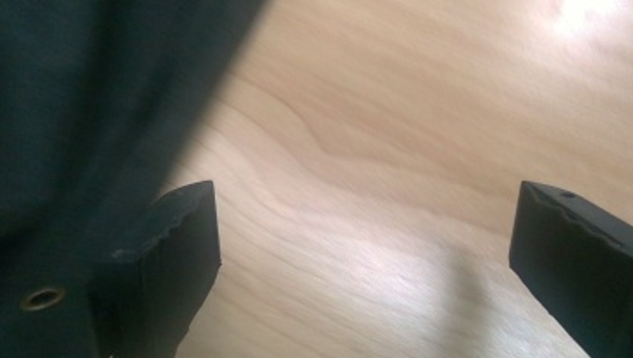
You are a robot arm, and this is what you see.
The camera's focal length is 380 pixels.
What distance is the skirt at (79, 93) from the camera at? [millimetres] 157 mm.
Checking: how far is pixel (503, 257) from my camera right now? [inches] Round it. 5 in.
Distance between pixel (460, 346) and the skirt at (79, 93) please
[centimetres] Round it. 17 cm.
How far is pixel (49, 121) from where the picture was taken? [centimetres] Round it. 15 cm.
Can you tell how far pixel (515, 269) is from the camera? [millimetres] 91 mm.
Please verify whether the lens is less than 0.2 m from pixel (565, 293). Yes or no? Yes.
